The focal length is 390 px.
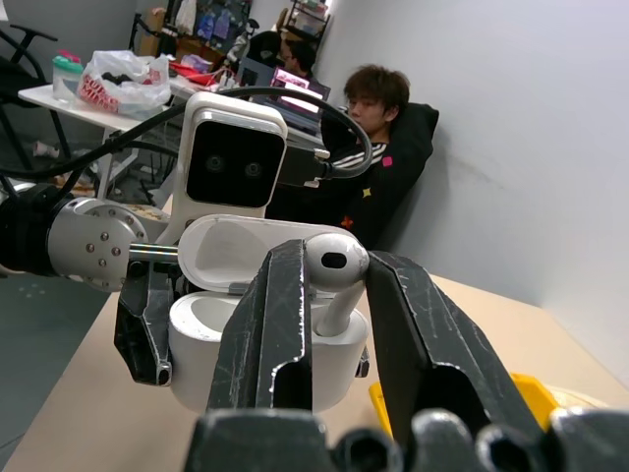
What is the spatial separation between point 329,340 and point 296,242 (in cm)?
3.3

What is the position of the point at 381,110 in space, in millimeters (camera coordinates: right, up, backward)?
(247, 427, -1352)

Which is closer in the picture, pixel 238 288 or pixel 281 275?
pixel 281 275

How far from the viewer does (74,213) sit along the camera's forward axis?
249mm

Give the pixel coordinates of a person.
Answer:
(378, 148)

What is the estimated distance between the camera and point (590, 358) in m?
0.67

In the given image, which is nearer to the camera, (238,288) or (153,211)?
(238,288)

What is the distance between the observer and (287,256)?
85 millimetres

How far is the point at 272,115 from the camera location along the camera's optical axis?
0.17 meters

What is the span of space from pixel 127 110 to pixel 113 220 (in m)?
1.26

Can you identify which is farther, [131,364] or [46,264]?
[46,264]

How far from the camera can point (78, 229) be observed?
0.25 metres

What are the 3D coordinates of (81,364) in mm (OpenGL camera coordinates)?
(-172, -98, -289)

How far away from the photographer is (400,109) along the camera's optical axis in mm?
1376

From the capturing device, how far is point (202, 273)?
0.475 feet

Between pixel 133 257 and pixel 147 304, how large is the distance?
2.9cm

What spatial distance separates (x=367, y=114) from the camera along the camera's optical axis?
1367mm

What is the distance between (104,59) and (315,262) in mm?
1456
